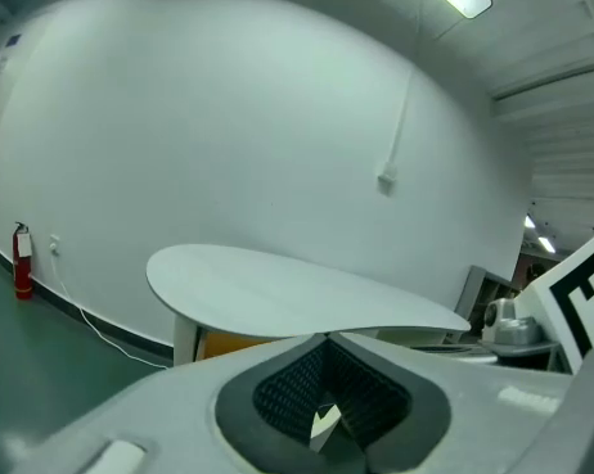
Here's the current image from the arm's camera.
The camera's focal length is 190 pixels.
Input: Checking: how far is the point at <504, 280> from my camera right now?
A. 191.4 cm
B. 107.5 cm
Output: B.
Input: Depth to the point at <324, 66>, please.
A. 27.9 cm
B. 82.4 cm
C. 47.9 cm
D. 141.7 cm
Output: B.
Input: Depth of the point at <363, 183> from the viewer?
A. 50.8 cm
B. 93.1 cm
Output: B.
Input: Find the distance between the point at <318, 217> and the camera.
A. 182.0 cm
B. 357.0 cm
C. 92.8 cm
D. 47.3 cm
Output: C.
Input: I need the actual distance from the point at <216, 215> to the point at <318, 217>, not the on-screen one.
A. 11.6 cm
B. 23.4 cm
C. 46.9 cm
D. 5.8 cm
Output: C.
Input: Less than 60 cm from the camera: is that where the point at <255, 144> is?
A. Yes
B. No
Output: B.
